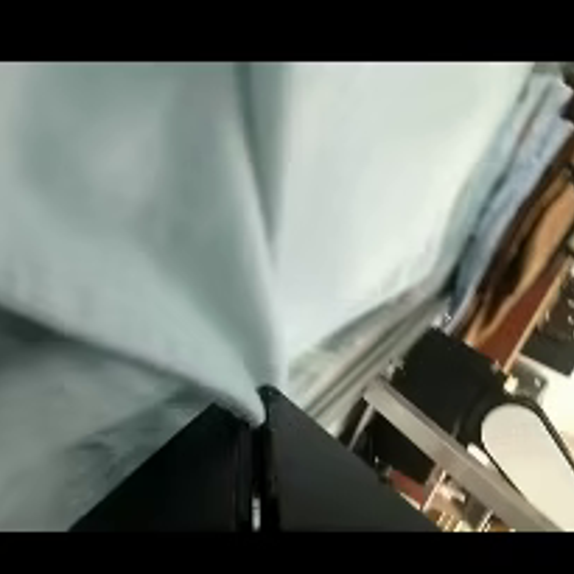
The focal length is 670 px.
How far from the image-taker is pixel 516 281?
70.6 cm

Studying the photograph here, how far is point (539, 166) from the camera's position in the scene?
2.051 feet

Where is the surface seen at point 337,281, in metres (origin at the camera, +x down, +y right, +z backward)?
(-0.003, 0.028, -0.370)

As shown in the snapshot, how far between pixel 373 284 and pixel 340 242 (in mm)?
103

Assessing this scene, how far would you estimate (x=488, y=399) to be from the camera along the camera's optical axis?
584 mm

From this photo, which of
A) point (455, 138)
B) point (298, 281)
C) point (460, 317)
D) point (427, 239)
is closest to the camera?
point (298, 281)

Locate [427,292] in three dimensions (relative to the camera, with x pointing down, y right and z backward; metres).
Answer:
(0.005, 0.130, -0.629)

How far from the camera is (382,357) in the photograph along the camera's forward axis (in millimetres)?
572

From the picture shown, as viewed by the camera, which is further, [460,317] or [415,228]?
[460,317]

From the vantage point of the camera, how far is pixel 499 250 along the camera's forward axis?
2.201ft

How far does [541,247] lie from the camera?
690 millimetres

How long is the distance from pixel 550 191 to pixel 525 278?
4.12 inches

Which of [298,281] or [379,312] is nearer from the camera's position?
[298,281]

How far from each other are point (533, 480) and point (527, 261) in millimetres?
234

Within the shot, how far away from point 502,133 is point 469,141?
10.3 cm

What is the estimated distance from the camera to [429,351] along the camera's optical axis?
0.618 metres

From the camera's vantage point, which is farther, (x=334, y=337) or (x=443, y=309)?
(x=443, y=309)

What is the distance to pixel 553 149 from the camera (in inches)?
24.44

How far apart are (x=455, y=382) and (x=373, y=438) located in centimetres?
9.6

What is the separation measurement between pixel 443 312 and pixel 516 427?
162 millimetres

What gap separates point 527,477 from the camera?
0.549 m

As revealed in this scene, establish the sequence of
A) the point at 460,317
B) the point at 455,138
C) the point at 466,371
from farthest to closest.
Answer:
the point at 460,317
the point at 466,371
the point at 455,138

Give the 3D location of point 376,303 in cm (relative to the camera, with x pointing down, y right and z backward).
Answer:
(1.2, 6.2, -47.1)
